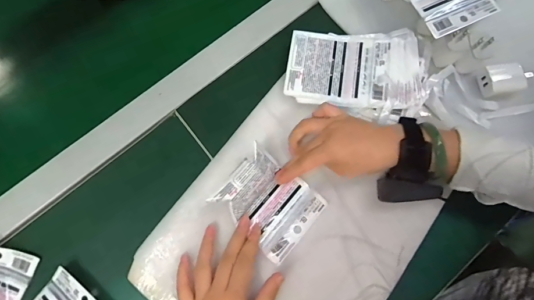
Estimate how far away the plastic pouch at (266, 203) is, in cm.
39.9
